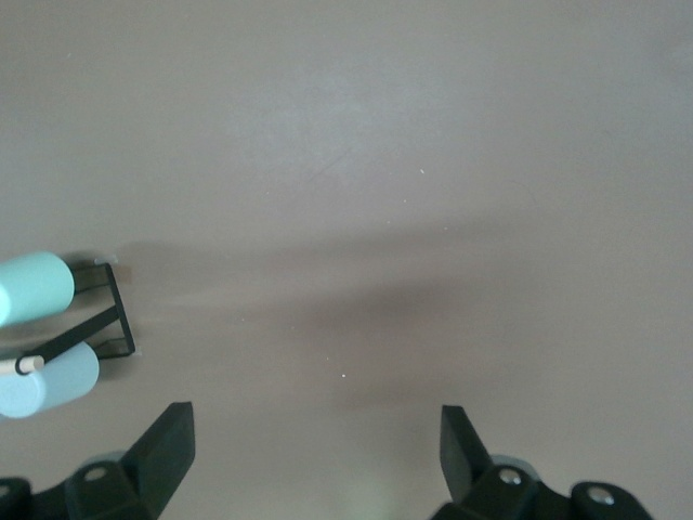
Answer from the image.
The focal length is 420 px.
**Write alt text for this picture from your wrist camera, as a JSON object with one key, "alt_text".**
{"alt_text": "Two dark gripper fingers over a mostly bare grey surface, with mint-green and pale blue rounded objects by a black frame at the left edge"}

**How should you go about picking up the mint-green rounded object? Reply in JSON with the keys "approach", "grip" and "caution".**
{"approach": "Move left first so the whole object is in view, since the image edge cuts it off", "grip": "Close gently on its rounded sides", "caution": "Avoid knocking the black frame and the pale blue object next to it"}

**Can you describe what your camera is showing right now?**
I'm looking at a plain, greyish surface that is mostly empty, with soft shadows and a few tiny bright specks. At the left edge there is a black frame with a mint-green rounded object and a pale blue one beside it. My two dark gripper fingers show along the bottom.

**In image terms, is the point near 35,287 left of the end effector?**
yep

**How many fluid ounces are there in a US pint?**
16 fluid ounces

